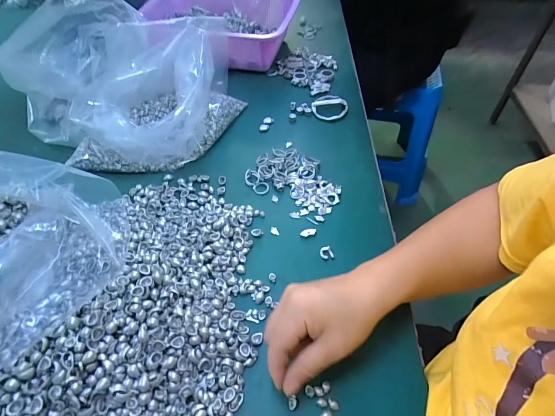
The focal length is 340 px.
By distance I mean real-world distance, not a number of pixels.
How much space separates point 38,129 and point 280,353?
0.543m

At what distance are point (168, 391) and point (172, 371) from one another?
0.052 ft

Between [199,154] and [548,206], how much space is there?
42.0 centimetres

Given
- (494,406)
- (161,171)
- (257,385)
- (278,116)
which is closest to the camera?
(494,406)

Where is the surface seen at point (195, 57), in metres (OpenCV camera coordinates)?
(-0.122, -0.222, 0.503)

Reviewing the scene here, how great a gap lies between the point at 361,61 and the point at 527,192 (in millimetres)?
770

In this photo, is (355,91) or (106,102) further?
(355,91)

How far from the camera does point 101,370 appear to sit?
11.23 inches

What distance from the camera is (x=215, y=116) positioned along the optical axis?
1.737 ft

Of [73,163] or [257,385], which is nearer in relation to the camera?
[257,385]

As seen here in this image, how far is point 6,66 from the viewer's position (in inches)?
19.04

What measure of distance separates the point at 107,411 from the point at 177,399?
0.179 ft

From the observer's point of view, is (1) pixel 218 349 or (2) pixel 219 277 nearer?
(1) pixel 218 349

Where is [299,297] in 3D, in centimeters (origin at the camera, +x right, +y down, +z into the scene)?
(1.8, 7.3, 27.3)

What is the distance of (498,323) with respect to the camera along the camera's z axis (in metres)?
0.216

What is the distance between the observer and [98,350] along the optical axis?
11.50 inches

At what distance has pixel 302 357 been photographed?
273 millimetres

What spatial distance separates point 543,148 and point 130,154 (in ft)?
5.399

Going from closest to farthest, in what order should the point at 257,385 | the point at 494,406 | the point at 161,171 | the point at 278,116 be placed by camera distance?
1. the point at 494,406
2. the point at 257,385
3. the point at 161,171
4. the point at 278,116

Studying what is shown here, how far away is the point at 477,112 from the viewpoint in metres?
1.537

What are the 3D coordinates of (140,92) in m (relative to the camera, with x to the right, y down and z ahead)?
(-0.229, -0.194, 0.569)

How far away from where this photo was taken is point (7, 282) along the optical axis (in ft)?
1.078

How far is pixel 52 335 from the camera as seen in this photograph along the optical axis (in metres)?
0.293
